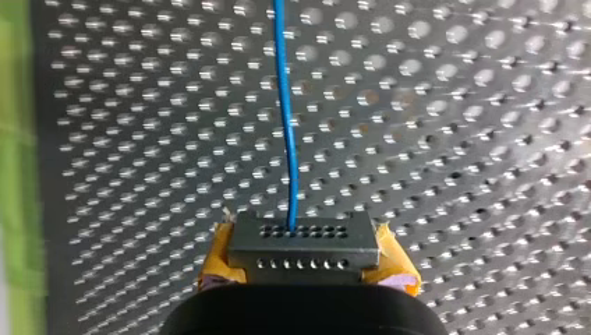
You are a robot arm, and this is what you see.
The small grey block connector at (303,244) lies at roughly 4.5 in from the camera.
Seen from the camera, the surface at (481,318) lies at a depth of 11.2 in.
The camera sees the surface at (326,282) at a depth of 4.7 in.
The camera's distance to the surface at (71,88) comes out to 11.5 in.
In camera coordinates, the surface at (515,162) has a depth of 9.5 in.
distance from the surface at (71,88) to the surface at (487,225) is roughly 11.4 in
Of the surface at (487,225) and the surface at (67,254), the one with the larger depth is the surface at (67,254).
